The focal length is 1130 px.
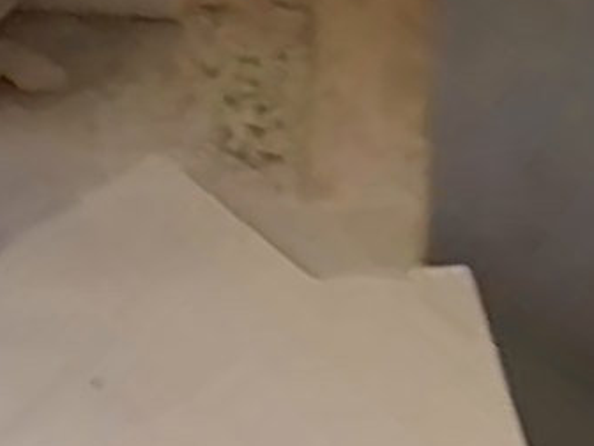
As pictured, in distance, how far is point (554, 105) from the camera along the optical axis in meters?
1.85

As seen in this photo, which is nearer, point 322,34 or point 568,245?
point 322,34

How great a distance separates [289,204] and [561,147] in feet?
4.23

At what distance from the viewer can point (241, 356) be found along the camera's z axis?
47.9 cm

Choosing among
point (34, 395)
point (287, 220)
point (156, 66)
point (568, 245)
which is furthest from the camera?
point (568, 245)

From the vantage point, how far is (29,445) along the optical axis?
455mm

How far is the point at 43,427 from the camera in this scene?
46.0 centimetres

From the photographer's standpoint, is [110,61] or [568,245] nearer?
[110,61]

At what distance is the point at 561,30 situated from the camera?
6.391ft

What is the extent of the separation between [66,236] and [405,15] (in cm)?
27.0

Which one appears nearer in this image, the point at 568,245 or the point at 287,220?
the point at 287,220

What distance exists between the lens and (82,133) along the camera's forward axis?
59.4 centimetres

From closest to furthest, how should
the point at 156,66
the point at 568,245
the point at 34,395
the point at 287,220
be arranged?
the point at 34,395, the point at 287,220, the point at 156,66, the point at 568,245

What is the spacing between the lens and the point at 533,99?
185.5cm

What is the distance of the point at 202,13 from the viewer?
668 mm

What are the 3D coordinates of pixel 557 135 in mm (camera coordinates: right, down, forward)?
(407, -137, 1809)

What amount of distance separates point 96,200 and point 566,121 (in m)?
1.39

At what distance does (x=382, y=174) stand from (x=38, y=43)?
0.21 m

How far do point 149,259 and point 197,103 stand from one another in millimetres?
128

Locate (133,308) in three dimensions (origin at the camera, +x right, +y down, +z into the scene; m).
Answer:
(-0.073, 0.038, 0.499)

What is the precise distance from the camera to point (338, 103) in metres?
0.63

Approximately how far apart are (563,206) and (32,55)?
1229 millimetres

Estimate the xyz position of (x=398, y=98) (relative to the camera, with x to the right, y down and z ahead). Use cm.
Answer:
(5.6, -6.9, 63.5)
